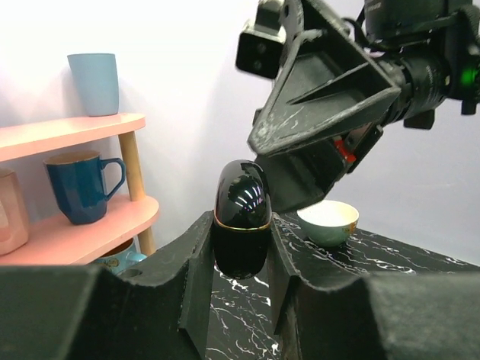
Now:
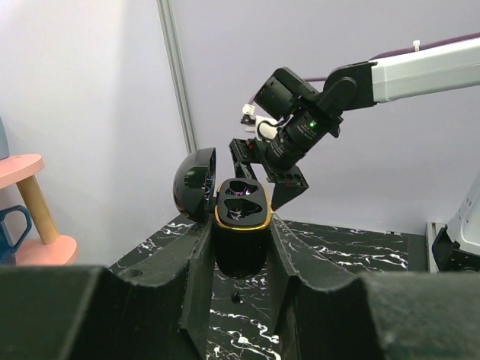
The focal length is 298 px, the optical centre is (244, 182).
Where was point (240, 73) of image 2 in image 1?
hidden
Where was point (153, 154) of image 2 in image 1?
[241, 137]
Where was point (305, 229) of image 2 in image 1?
[389, 245]
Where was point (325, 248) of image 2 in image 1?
[412, 270]
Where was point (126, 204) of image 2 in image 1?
[207, 180]
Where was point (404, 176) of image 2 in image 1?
out of view
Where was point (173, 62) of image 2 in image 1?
hidden
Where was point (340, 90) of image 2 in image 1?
moved
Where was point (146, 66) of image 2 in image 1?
hidden
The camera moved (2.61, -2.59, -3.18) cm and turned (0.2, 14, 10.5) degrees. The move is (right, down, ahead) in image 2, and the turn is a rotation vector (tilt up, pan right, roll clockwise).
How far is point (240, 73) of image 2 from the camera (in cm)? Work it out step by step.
In image 1: hidden, so can't triangulate
Depth ≈ 87.1 cm
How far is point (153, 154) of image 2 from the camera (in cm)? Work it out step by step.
In image 1: (241, 137)
Lens distortion: small
Corrected for the turn = (241, 137) rotated by (-0.2, -14, -10.5) degrees = (158, 145)
Shift in y = 145 - 154 = -9 px, too small to triangulate
Depth ≈ 90.7 cm
